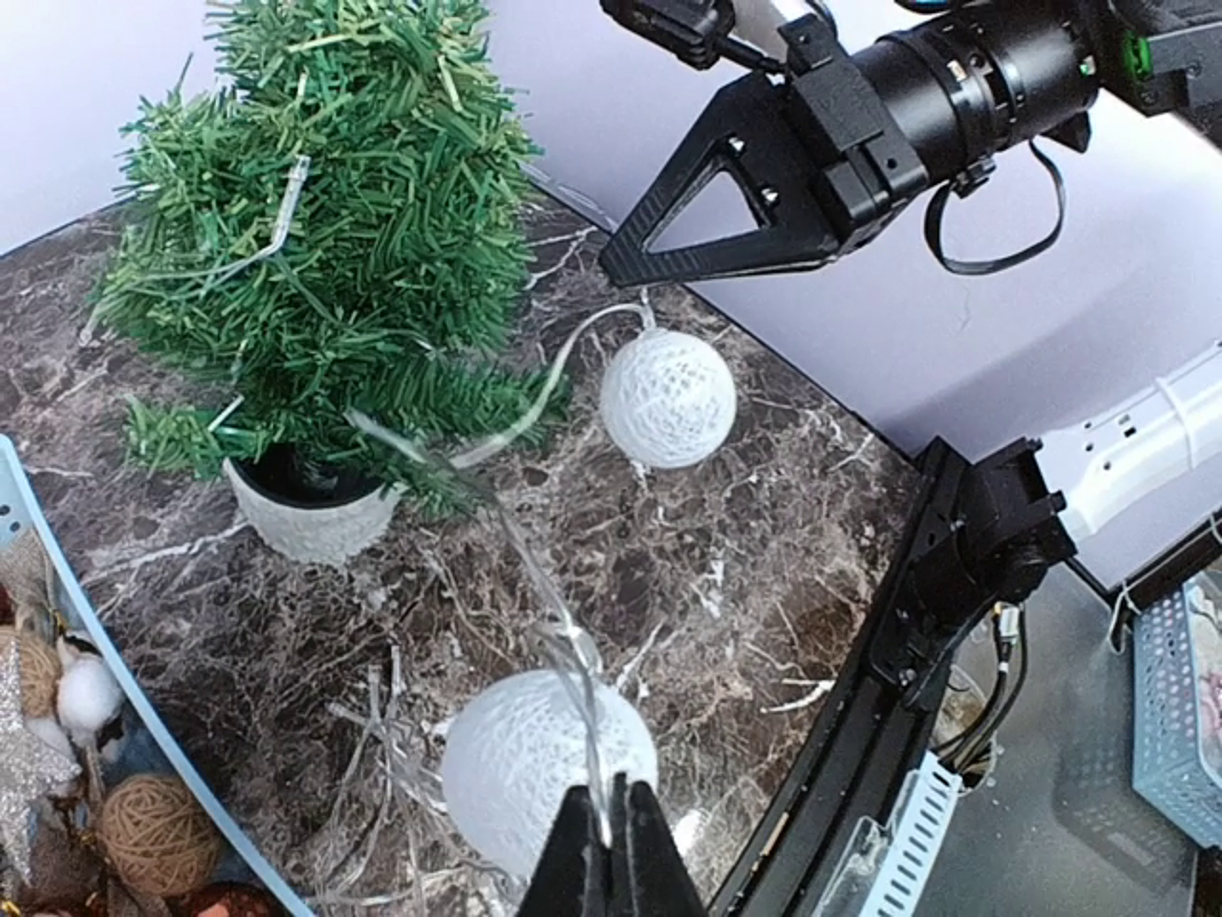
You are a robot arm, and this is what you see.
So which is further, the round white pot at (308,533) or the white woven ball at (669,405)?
The round white pot is the more distant one.
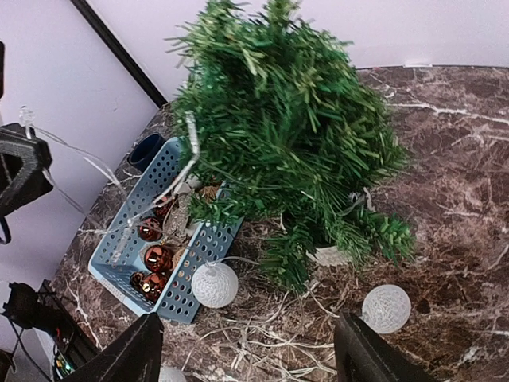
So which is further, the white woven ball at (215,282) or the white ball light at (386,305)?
The white woven ball is the more distant one.
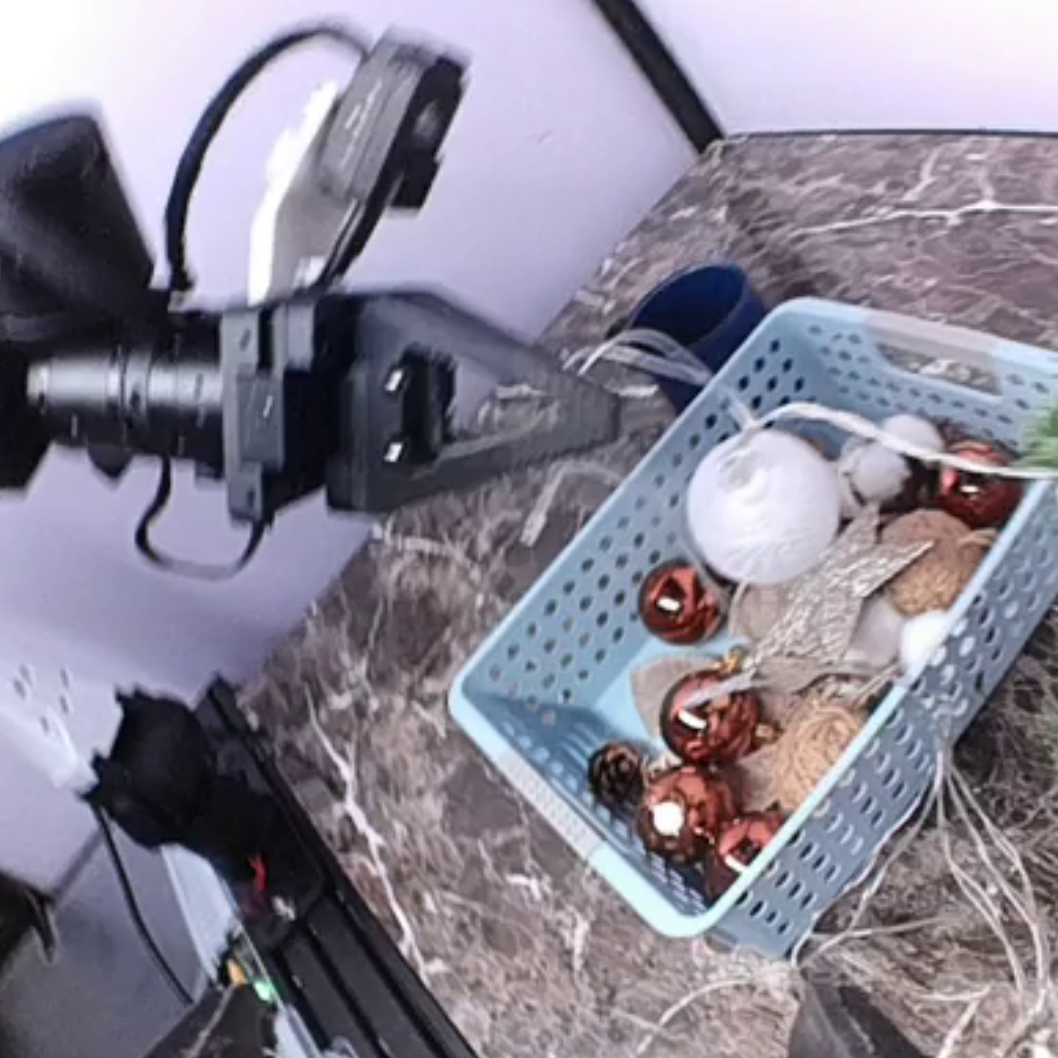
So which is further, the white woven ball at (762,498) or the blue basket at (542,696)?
The blue basket is the more distant one.
